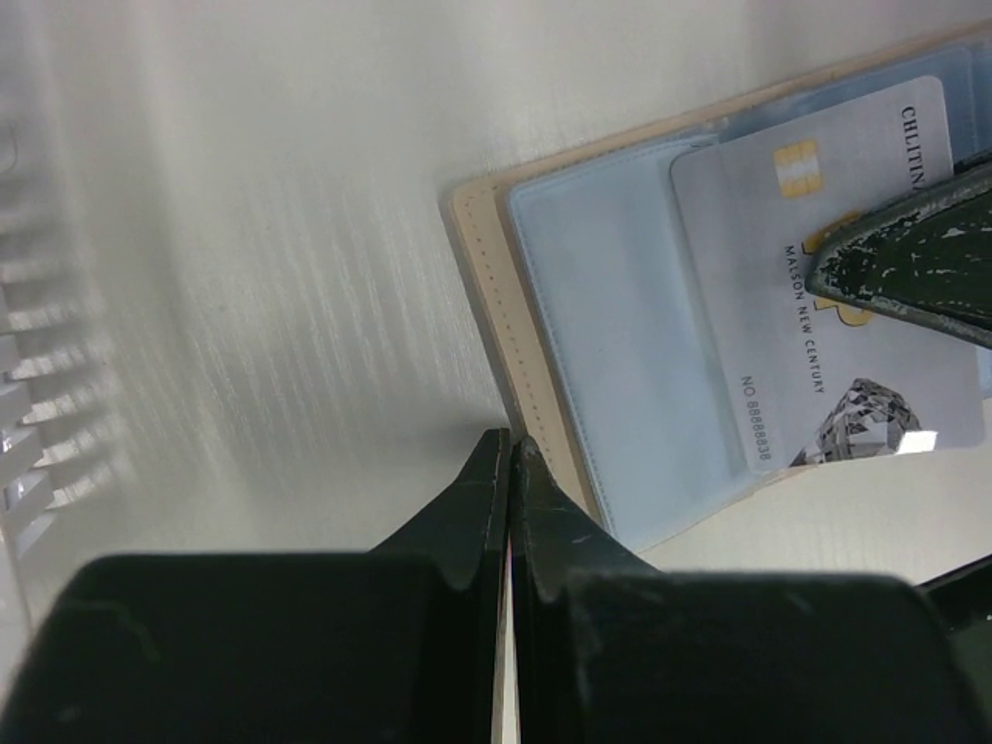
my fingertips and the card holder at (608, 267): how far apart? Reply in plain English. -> I estimate 5.1 centimeters.
